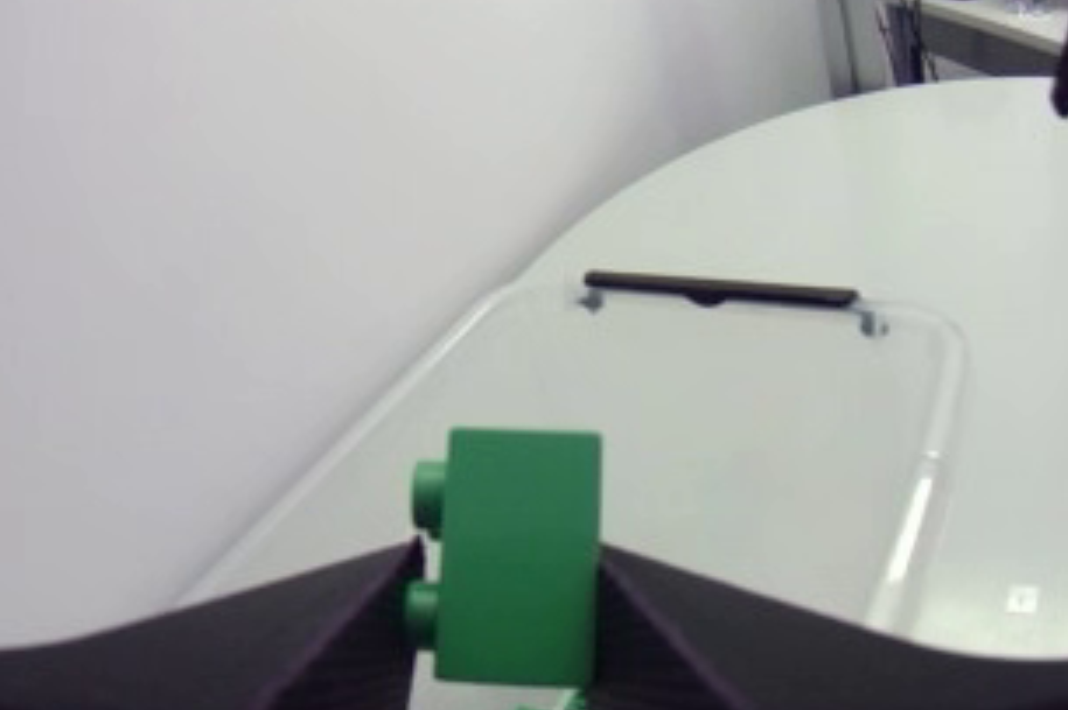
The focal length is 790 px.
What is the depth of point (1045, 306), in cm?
45.5
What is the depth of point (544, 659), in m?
0.087
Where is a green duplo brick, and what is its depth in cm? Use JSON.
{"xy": [523, 550], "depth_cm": 9.1}
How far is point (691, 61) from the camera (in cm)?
98.3
